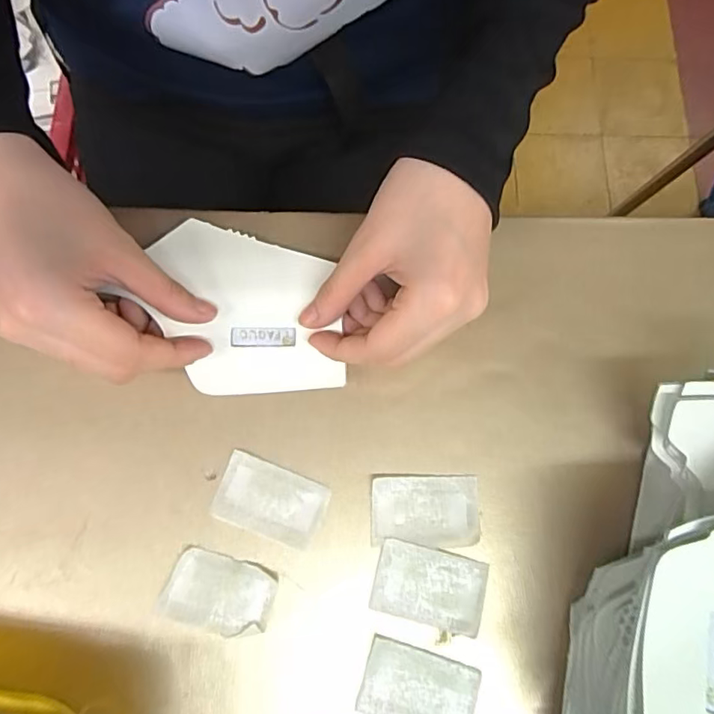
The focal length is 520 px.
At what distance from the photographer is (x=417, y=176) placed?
0.237 m

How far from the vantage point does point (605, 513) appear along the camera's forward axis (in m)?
0.271

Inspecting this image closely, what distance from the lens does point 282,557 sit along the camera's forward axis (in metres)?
0.261

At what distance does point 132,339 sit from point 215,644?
15.1 centimetres

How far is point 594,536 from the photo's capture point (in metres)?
0.269

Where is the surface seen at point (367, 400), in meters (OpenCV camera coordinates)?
(0.006, 0.023, 0.281)

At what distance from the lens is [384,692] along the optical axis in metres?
0.249

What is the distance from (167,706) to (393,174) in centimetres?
27.4

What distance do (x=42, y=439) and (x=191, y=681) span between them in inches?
5.61

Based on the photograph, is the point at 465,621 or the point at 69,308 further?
the point at 465,621

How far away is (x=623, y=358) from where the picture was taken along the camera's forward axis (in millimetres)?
292

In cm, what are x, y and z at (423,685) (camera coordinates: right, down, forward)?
(3.2, 15.8, 25.0)

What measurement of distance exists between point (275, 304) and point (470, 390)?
11.7 centimetres

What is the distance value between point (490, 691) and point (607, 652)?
0.204ft

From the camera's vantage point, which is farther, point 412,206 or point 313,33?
point 313,33

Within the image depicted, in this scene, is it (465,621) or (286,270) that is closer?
(465,621)

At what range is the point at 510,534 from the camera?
267mm

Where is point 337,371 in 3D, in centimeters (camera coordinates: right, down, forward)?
(-1.0, 0.8, 27.4)

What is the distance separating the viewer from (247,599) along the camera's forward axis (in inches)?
10.06

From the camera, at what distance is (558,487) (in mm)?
273

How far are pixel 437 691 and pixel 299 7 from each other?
0.334 metres
